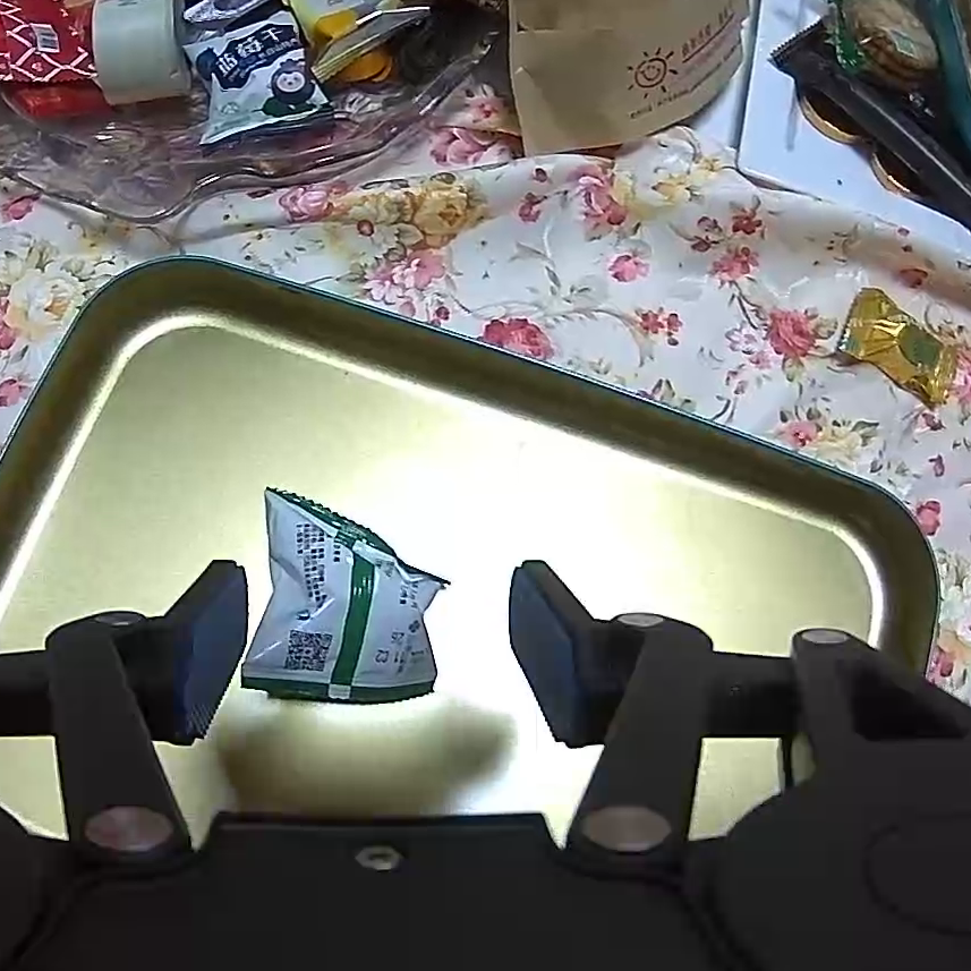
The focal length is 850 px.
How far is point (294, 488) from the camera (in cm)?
27.6
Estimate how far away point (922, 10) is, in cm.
30.8
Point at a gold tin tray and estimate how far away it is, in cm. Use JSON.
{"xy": [199, 388], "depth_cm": 29.0}
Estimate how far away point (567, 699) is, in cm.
9.9
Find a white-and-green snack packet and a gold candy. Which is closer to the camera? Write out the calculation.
White-and-green snack packet: at (338, 633), depth ~ 22.8 cm
Gold candy: at (879, 332), depth ~ 28.3 cm
Depths: 22.8 < 28.3
Closer to the camera: white-and-green snack packet
